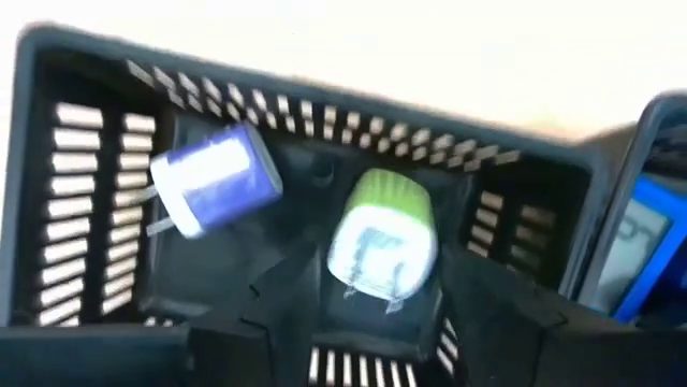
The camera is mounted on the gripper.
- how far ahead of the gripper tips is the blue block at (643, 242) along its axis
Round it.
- around 4 cm
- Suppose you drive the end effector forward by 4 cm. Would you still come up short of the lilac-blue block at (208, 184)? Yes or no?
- no
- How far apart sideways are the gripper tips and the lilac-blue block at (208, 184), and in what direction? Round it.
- 6 cm to the left
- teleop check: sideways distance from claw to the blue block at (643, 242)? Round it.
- 13 cm to the right
